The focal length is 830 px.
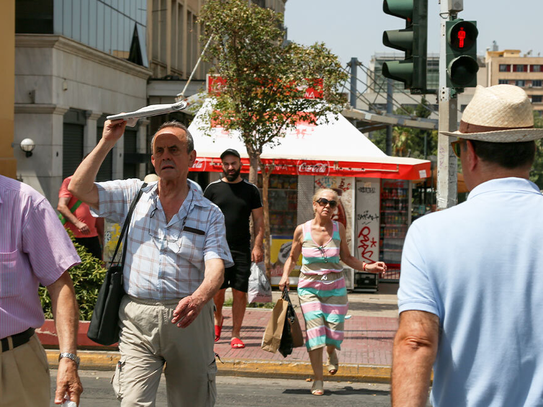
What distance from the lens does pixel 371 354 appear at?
9.04m

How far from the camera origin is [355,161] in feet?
48.2

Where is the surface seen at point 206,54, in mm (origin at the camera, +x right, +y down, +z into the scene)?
(-1113, -2574, 14316)

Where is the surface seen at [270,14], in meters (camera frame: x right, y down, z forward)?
(-0.02, -3.09, 13.59)

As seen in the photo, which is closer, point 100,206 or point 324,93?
point 100,206

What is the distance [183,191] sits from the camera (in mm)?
4604

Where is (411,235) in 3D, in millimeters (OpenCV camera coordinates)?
(400, 92, 2384)

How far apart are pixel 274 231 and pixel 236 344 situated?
6.81 meters

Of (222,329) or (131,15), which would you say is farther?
(131,15)

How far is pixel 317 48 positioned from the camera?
1390 cm

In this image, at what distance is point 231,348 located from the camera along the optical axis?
892 centimetres

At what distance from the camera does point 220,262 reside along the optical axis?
4388mm

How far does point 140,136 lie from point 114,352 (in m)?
21.3

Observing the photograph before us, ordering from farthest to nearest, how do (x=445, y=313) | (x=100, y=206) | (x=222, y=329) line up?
(x=222, y=329), (x=100, y=206), (x=445, y=313)

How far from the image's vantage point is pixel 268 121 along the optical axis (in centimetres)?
1348

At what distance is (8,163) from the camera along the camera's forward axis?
1909 cm

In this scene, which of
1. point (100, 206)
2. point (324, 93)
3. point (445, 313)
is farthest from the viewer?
point (324, 93)

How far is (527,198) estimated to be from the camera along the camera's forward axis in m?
2.35

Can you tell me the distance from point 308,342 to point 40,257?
4360mm

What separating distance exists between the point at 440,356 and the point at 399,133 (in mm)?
66204

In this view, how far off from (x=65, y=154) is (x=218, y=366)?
15.1 meters

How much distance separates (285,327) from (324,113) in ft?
23.6

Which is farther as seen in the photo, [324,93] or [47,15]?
[47,15]
